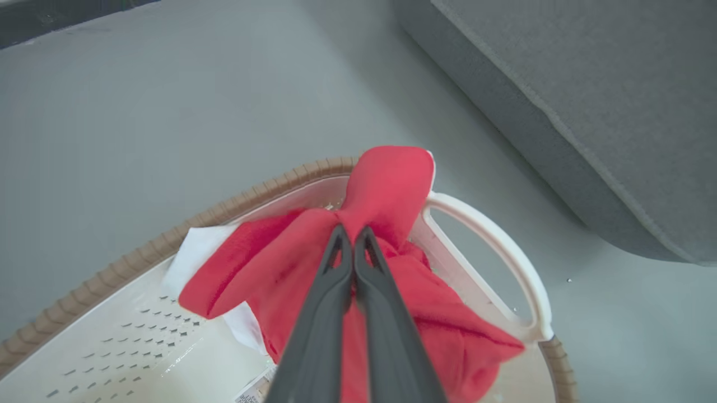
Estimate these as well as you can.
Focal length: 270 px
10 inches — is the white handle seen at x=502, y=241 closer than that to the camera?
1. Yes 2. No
1

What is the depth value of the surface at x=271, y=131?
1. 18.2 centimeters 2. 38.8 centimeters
2

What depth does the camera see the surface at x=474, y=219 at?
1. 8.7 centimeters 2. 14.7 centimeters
2

